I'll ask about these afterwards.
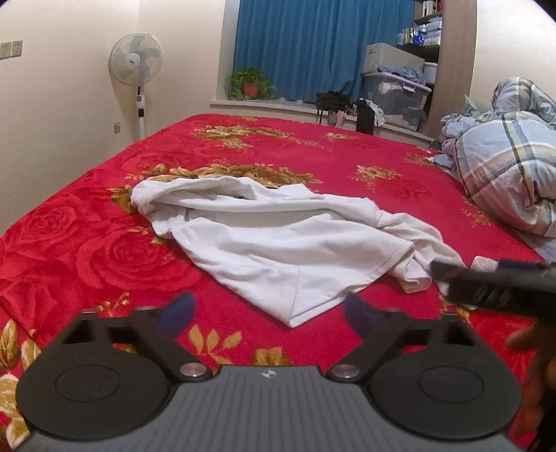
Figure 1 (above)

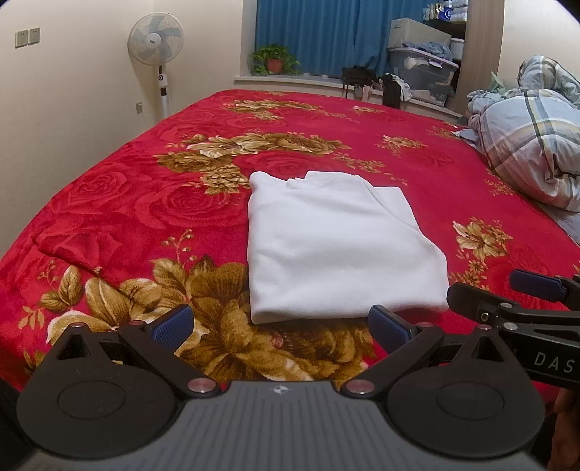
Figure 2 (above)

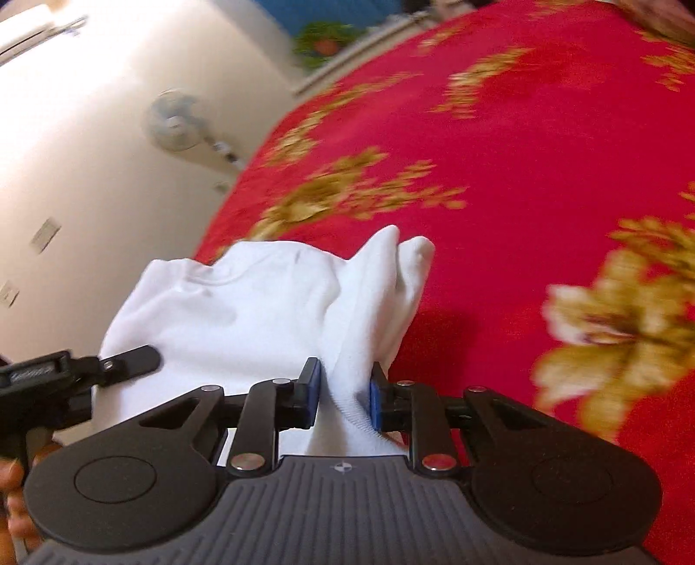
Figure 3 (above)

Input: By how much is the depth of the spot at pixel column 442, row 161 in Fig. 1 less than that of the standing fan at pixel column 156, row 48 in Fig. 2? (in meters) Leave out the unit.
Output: 0.259
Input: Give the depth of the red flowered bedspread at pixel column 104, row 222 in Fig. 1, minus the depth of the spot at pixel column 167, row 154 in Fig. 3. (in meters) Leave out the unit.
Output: -1.383
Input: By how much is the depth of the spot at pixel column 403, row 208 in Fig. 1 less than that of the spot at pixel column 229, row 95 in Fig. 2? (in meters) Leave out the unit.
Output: 0.698
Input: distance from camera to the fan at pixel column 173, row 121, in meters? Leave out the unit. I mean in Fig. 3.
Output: 1.591
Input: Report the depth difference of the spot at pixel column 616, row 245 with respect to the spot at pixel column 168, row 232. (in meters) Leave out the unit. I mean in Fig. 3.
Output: -1.507
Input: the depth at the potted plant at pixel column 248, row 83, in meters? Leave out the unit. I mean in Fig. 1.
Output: 2.101
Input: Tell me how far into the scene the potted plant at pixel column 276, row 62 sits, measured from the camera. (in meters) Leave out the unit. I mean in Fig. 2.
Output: 2.054
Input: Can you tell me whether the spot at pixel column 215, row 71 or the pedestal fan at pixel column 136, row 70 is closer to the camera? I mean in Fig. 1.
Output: pedestal fan at pixel column 136, row 70
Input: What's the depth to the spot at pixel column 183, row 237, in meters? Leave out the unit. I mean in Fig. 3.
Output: 1.783
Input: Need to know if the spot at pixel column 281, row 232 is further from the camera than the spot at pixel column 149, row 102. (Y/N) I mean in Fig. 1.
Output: N.
